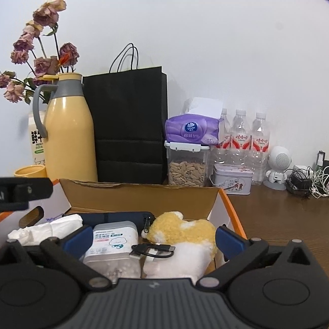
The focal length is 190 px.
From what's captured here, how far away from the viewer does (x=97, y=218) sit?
253 mm

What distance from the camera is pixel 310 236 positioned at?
10.64 inches

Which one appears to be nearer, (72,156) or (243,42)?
(72,156)

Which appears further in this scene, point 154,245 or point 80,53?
point 80,53

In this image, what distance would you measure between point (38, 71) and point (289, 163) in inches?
30.87

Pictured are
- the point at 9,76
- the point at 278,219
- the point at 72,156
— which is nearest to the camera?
the point at 278,219

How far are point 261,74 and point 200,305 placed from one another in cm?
64.6

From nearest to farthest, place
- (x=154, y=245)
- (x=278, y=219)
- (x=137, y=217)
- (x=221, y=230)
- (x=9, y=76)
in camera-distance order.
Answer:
(x=221, y=230)
(x=154, y=245)
(x=137, y=217)
(x=278, y=219)
(x=9, y=76)

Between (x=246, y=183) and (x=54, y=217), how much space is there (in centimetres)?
46.2

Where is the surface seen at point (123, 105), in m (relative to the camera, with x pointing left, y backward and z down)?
(0.112, -0.494, -0.164)

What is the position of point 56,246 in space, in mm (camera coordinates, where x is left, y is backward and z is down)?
(51, -72, 38)

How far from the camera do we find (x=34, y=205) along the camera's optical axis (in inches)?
10.41

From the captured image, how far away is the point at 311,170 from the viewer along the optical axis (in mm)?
490

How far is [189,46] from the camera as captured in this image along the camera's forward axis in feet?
1.695

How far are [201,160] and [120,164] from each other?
226mm

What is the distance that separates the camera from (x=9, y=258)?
56 millimetres

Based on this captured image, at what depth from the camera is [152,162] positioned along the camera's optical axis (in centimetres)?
51.1

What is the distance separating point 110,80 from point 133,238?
444 millimetres

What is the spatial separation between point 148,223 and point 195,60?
1.669ft

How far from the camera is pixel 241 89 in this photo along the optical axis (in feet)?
1.729

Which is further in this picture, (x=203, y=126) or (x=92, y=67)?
(x=92, y=67)

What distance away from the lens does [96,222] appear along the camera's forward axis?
24.9 centimetres

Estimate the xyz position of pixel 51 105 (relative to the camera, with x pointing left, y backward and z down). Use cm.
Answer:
(26.5, -37.6, -14.8)
